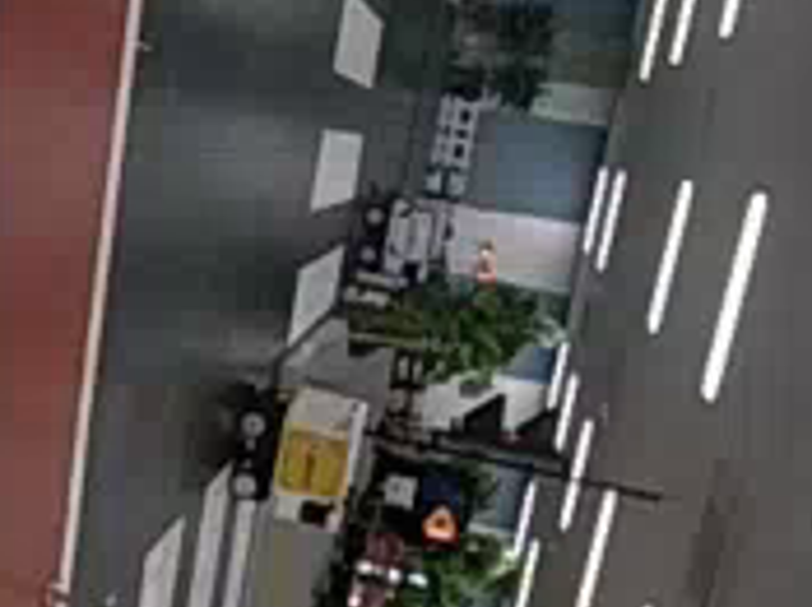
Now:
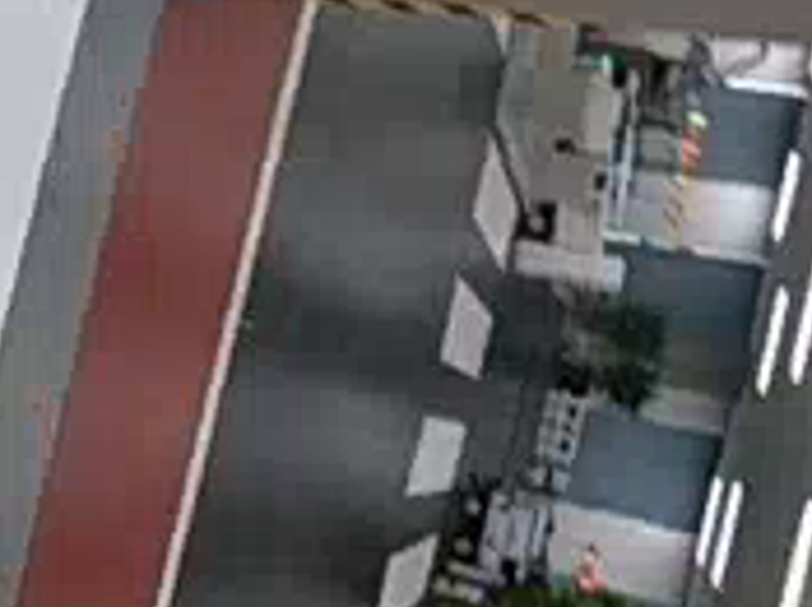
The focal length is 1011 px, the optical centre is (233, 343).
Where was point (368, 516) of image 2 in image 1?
[276, 232]
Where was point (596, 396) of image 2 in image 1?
[488, 98]
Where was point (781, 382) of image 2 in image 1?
[662, 66]
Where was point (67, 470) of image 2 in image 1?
out of view
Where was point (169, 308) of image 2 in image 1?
[67, 40]
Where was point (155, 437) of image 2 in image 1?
[69, 172]
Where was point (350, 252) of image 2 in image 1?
out of view
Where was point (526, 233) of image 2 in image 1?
out of view
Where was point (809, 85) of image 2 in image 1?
out of view
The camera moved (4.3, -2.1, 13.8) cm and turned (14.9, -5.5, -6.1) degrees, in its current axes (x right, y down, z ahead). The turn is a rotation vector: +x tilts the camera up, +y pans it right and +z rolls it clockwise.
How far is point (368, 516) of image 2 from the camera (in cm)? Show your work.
Same point in image 1: (276, 232)
Lens distortion: small
Corrected for the turn = (276, 232) rotated by (-14.9, 5.5, 6.1) degrees = (372, 507)
Parallax in y = 507 − 516 = -9 px, too small to triangulate
Depth ≈ 566.5 cm
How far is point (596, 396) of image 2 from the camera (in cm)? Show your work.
Same point in image 1: (488, 98)
Lens distortion: small
Corrected for the turn = (488, 98) rotated by (-14.9, 5.5, 6.1) degrees = (598, 396)
Parallax in x = 598 − 596 = 2 px, too small to triangulate
Depth ≈ 1388.4 cm
